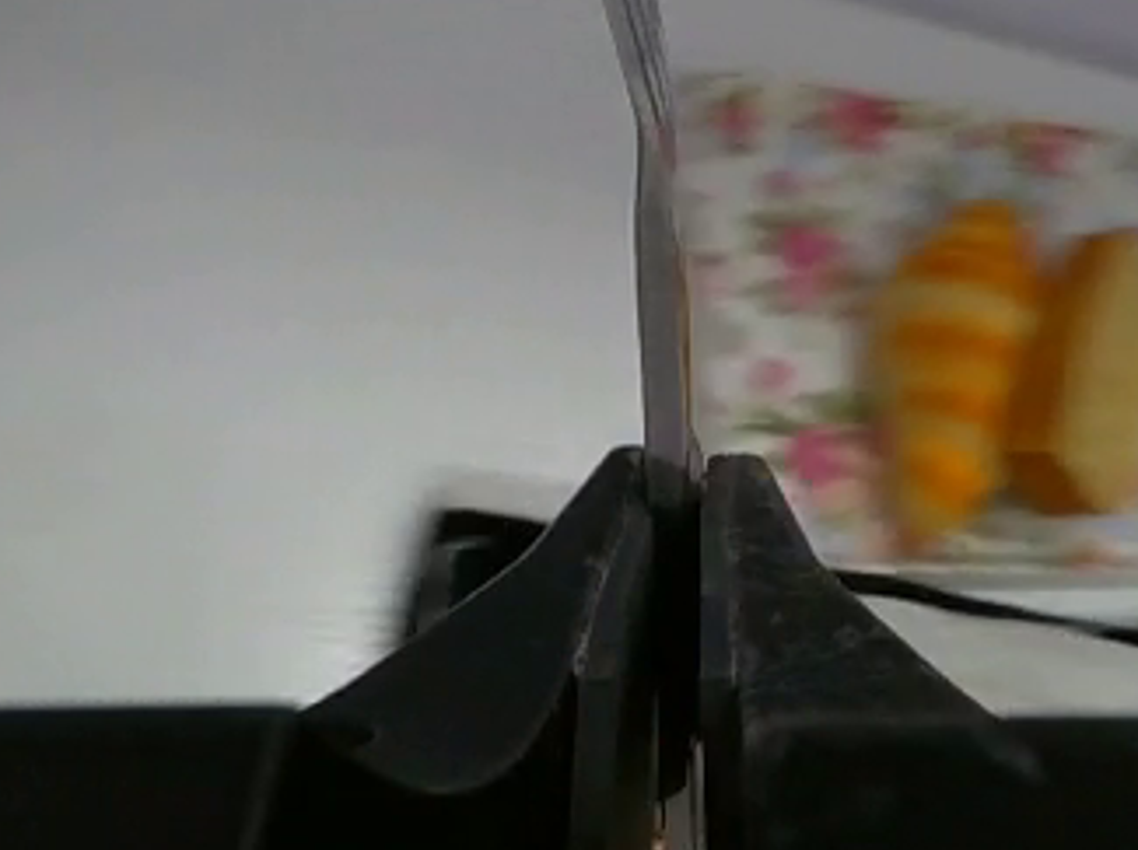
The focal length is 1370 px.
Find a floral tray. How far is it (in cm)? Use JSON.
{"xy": [810, 187], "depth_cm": 58.8}
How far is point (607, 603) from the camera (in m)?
0.098
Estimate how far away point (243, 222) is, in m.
0.478
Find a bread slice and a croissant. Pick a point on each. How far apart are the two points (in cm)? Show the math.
Bread slice: at (1097, 365), depth: about 53.0 cm
Croissant: at (957, 309), depth: about 53.4 cm
Gap across the image: about 5.8 cm
Depth gap = 53.4 - 53.0 = 0.4 cm
Straight-line distance = sqrt(gap across the image^2 + depth gap^2) = sqrt(5.8^2 + 0.4^2) = 5.8 cm
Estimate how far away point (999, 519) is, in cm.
55.2
